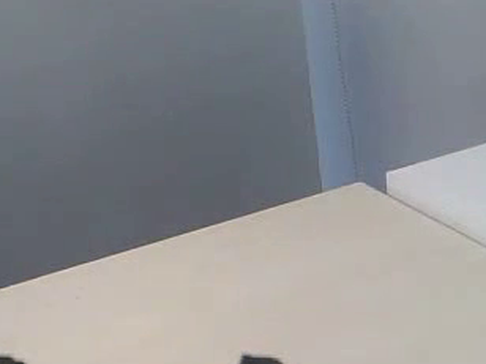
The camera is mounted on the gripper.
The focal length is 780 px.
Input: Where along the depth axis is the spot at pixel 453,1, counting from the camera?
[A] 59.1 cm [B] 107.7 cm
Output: [B] 107.7 cm
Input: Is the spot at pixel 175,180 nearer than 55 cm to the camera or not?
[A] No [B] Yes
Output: [A] No
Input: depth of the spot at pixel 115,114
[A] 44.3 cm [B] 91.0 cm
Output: [B] 91.0 cm
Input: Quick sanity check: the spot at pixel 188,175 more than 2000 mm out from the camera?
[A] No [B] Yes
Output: [A] No
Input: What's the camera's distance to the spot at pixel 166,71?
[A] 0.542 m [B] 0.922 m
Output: [B] 0.922 m
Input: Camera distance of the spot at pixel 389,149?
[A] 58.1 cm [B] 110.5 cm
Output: [B] 110.5 cm
